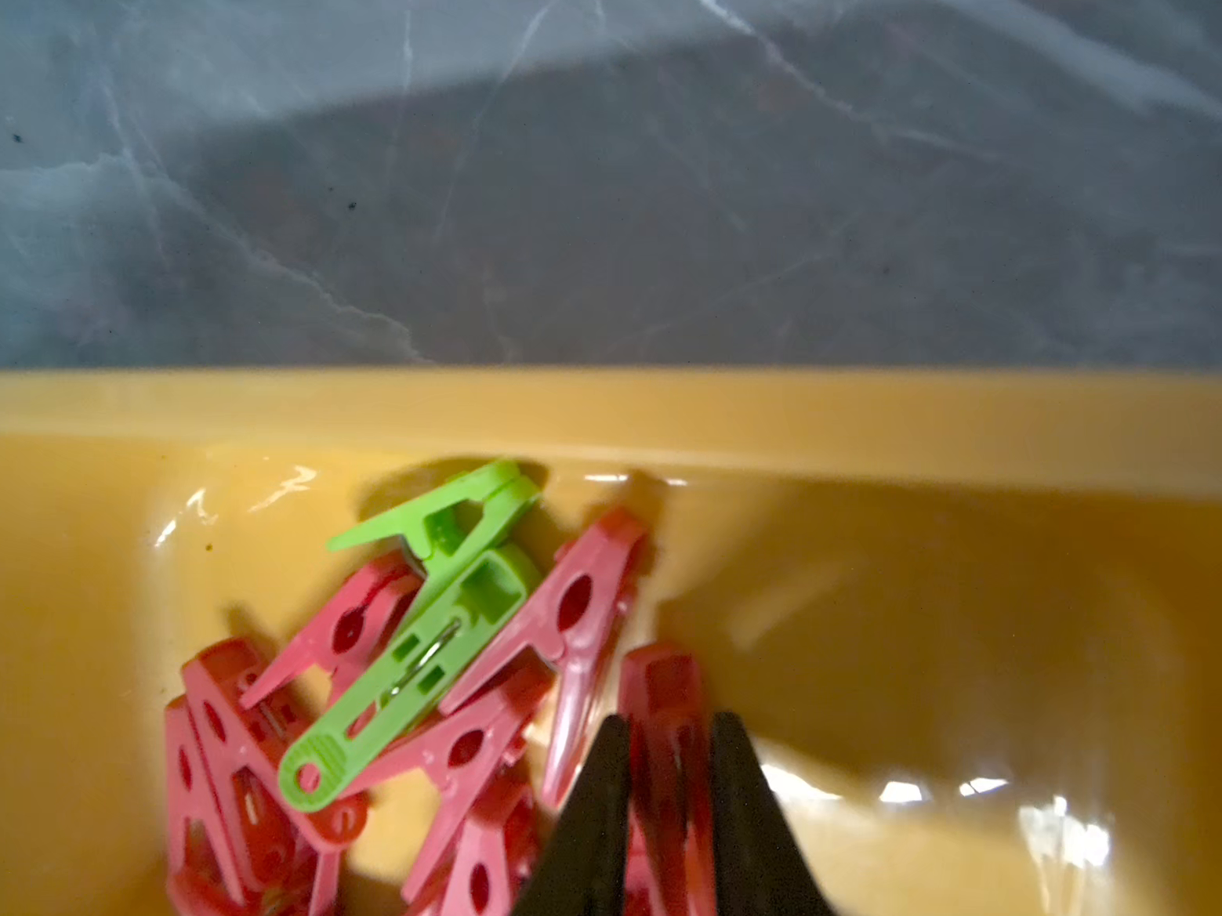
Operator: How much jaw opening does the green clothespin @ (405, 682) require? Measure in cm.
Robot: ~1.5cm
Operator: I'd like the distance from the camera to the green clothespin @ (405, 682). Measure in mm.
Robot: ~107mm
